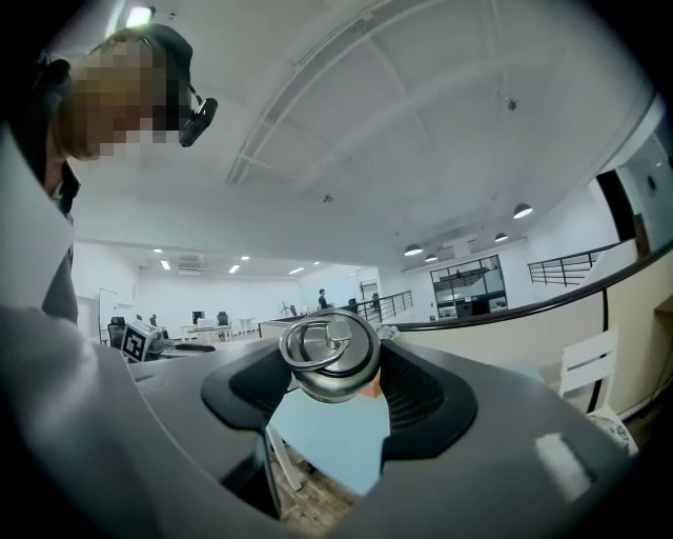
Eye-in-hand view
What depth would a depth sensor at the camera report for the round steel lid near (328, 357)?
0.08 metres
What's the depth of pixel (344, 150) in this frame?
2.40 metres
is pixel (309, 384) further away than 0.04 metres from cam
Return a boolean.
true
So which is further, pixel (422, 154) or pixel (455, 206)?
pixel (455, 206)
What distance is there between pixel (344, 150) and the round steel lid near (328, 357)?
3.08 metres
